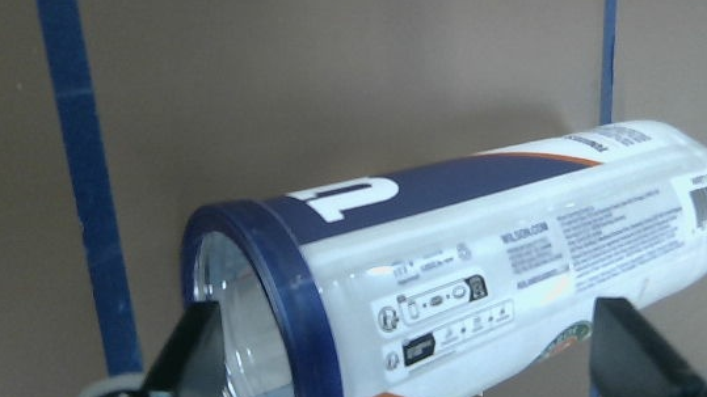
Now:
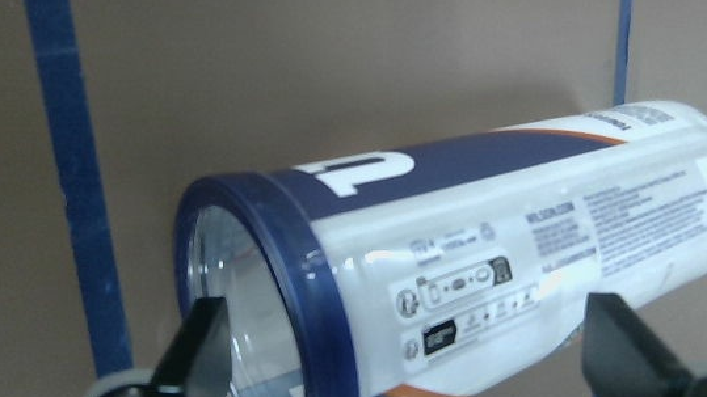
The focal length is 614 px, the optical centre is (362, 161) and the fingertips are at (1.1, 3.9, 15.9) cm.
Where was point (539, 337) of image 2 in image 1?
[517, 349]
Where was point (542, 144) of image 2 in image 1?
[520, 167]
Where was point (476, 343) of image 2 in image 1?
[454, 355]
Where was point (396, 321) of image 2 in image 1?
[377, 335]
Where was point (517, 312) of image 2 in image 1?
[493, 326]
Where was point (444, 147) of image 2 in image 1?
[427, 172]
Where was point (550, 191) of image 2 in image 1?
[526, 213]
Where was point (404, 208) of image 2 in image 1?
[386, 232]
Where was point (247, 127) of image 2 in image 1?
[247, 158]
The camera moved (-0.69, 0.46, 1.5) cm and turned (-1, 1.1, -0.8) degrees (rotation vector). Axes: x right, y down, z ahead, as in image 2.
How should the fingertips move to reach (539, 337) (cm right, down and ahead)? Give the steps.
In image 1: (517, 349)
Lens distortion: small
Without the rotation = (517, 349) rotated by (1, -1.1, 0.8) degrees = (501, 339)
Disparity in x = 501 - 539 = -38 px
Pixels from centre = 501 - 362 = 139 px
Depth = (focal length * move right - pixels from centre * move ahead) / disparity = (614 * (-0.69) - 139 * 1.5) / (-38) = (-423.66 - 208.5) / (-38) = -632.16 / (-38) = 16.6 cm
Right of the camera = (x - centre x) * depth / focal length = (539 - 362) * 16.6 / 614 = 4.8 cm
Down from the camera = (y - centre y) * depth / focal length = (337 - 161) * 16.6 / 614 = 4.8 cm
Offset = (right, down, depth) - fingertips = (4.8, 4.8, 16.6) - (1.1, 3.9, 15.9) = (3.7, 0.9, 0.7) cm
Between the fingers? maybe
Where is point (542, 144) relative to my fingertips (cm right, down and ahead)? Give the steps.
In image 1: (520, 167)
Lens distortion: small
Without the rotation = (520, 167) rotated by (1, -1.1, 0.8) degrees = (507, 158)
Disparity in x = 507 - 542 = -35 px
Pixels from centre = 507 - 362 = 145 px
Depth = (focal length * move right - pixels from centre * move ahead) / disparity = (614 * (-0.69) - 145 * 1.5) / (-35) = (-423.66 - 217.5) / (-35) = -641.16 / (-35) = 18.3 cm
Right of the camera = (x - centre x) * depth / focal length = (542 - 362) * 18.3 / 614 = 5.4 cm
Down from the camera = (y - centre y) * depth / focal length = (144 - 161) * 18.3 / 614 = -0.5 cm
Offset = (right, down, depth) - fingertips = (5.4, -0.5, 18.3) - (1.1, 3.9, 15.9) = (4.3, -4.4, 2.4) cm
Between the fingers? no
